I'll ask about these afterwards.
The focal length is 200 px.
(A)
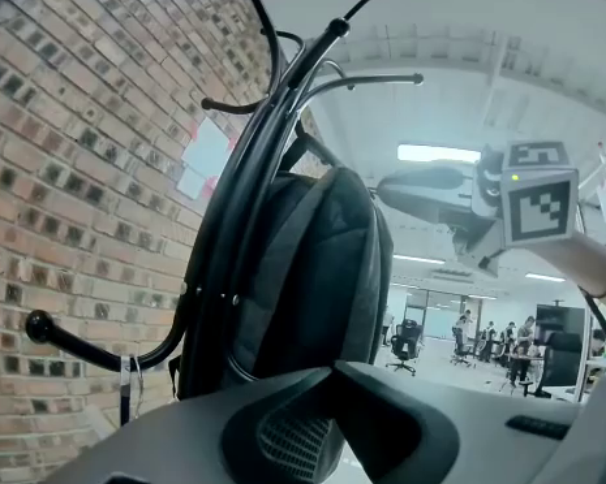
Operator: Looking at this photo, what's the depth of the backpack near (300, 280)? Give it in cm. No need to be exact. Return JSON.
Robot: {"estimate_cm": 18}
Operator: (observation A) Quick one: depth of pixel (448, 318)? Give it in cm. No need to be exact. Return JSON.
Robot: {"estimate_cm": 361}
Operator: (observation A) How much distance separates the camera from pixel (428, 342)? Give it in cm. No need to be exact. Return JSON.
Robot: {"estimate_cm": 391}
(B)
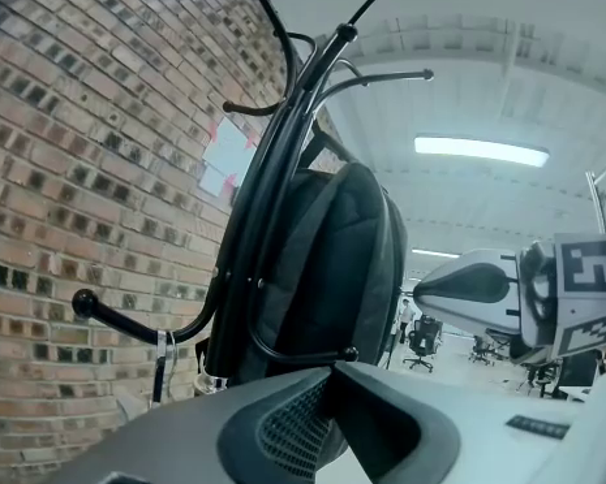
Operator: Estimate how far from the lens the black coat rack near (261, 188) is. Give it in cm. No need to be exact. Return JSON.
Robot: {"estimate_cm": 22}
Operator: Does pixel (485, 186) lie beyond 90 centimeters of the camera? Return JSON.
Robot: {"estimate": true}
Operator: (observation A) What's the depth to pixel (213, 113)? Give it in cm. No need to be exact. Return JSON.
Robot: {"estimate_cm": 73}
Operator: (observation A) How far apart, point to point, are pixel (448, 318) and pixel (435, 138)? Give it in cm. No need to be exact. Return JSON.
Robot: {"estimate_cm": 396}
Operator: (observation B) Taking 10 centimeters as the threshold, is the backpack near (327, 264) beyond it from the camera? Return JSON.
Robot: {"estimate": true}
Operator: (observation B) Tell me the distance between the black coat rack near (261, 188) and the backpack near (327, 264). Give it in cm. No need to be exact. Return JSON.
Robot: {"estimate_cm": 11}
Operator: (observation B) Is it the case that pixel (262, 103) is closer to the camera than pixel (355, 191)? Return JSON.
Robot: {"estimate": false}
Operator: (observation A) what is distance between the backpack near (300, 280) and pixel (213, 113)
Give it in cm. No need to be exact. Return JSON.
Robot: {"estimate_cm": 86}
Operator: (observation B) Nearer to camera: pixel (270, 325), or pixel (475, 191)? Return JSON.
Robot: {"estimate": "pixel (270, 325)"}
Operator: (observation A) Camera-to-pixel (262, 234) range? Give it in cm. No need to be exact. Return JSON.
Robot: {"estimate_cm": 22}
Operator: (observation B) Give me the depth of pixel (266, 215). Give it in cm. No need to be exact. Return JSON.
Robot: {"estimate_cm": 22}
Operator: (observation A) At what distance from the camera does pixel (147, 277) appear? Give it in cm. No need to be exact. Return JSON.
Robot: {"estimate_cm": 57}
